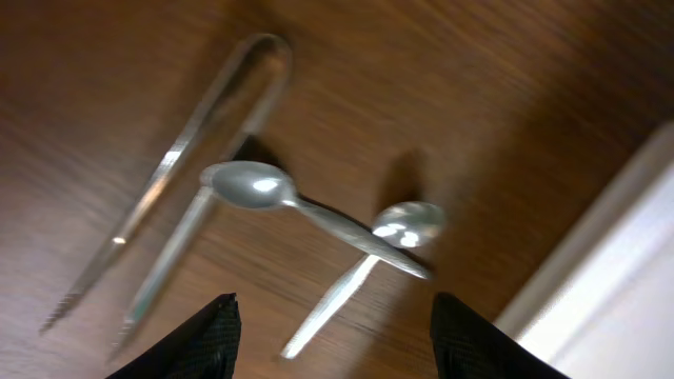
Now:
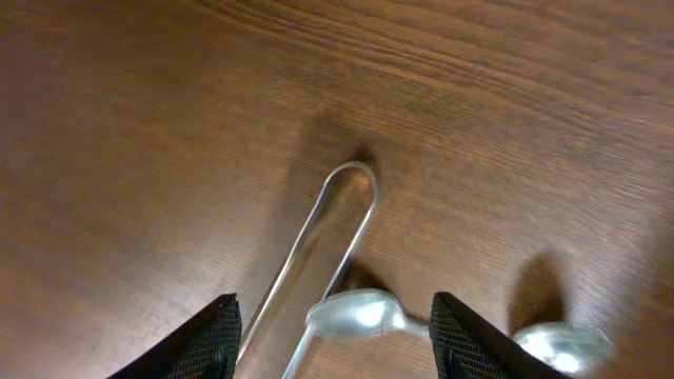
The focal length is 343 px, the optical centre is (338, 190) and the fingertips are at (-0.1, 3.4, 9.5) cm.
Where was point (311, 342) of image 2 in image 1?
[205, 214]
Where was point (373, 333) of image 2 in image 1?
[264, 205]
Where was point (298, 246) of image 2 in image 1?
[205, 120]
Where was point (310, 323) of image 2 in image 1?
[206, 184]
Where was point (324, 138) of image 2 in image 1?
[248, 16]
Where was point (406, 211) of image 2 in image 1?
[307, 99]
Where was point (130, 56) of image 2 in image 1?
out of view
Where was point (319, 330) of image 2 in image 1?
[215, 194]
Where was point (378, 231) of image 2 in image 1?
[281, 114]
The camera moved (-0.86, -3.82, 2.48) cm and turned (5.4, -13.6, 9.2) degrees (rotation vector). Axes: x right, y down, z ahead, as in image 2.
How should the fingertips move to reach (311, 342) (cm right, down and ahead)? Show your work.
In image 1: (205, 214)
Lens distortion: small
Without the rotation = (205, 214) rotated by (-5.4, 13.6, -9.2) degrees = (299, 258)
Disparity in y = 258 - 342 = -84 px
Pixels from centre = 258 - 190 = 68 px
Depth = (focal length * move down - pixels from centre * move ahead) / disparity = (343 * (-3.82) - 68 * 2.48) / (-84) = (-1310.26 - 168.64) / (-84) = -1478.9 / (-84) = 17.6 cm
Right of the camera = (x - centre x) * depth / focal length = (311 - 338) * 17.6 / 343 = -1.4 cm
Down from the camera = (y - centre y) * depth / focal length = (342 - 190) * 17.6 / 343 = 7.8 cm
Offset = (right, down, depth) - fingertips = (-1.4, 7.8, 17.6) - (-0.1, 3.4, 9.5) = (-1.3, 4.4, 8.1) cm
Between the fingers? no
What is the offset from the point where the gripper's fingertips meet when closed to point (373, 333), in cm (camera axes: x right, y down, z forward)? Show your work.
In image 1: (264, 205)
Lens distortion: small
Without the rotation = (264, 205) rotated by (-5.4, 13.6, -9.2) degrees = (352, 242)
Disparity in y = 242 - 333 = -91 px
Pixels from centre = 242 - 190 = 52 px
Depth = (focal length * move down - pixels from centre * move ahead) / disparity = (343 * (-3.82) - 52 * 2.48) / (-91) = (-1310.26 - 128.96) / (-91) = -1439.22 / (-91) = 15.8 cm
Right of the camera = (x - centre x) * depth / focal length = (373 - 338) * 15.8 / 343 = 1.6 cm
Down from the camera = (y - centre y) * depth / focal length = (333 - 190) * 15.8 / 343 = 6.6 cm
Offset = (right, down, depth) - fingertips = (1.6, 6.6, 15.8) - (-0.1, 3.4, 9.5) = (1.7, 3.2, 6.3) cm
Between the fingers? no
